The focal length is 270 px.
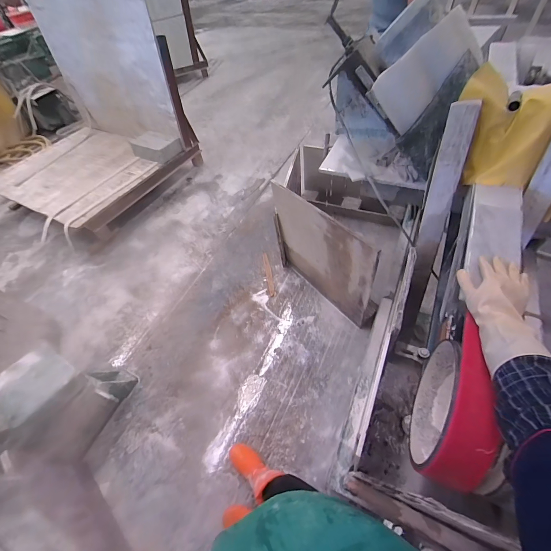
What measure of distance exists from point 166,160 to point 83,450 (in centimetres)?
178.0

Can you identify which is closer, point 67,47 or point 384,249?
point 384,249

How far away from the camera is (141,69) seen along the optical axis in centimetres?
172.4

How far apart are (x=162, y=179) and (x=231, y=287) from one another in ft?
3.65

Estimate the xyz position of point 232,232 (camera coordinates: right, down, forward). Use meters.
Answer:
(-0.285, -0.282, 1.803)

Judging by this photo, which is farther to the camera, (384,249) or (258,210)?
(258,210)

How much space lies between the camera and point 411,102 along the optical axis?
68.9cm

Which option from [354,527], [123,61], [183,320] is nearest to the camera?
[354,527]

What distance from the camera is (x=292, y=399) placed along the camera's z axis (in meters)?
1.19

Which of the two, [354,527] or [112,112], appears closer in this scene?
[354,527]

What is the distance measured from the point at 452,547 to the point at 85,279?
6.844 ft

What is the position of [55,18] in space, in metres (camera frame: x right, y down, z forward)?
(-1.419, -1.656, 1.775)

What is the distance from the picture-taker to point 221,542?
60.7 centimetres

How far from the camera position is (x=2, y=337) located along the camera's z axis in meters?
1.24

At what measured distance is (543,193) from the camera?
67.9 cm

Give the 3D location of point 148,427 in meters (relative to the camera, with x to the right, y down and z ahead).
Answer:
(-0.552, 0.662, 1.197)

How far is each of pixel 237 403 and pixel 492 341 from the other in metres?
1.02

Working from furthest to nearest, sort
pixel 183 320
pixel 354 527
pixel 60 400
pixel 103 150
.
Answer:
1. pixel 103 150
2. pixel 183 320
3. pixel 60 400
4. pixel 354 527

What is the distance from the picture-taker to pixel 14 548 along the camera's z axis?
0.55 m

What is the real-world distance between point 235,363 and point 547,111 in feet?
4.28

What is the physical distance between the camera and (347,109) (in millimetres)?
991

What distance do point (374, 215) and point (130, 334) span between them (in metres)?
1.51

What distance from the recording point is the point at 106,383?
1121 mm
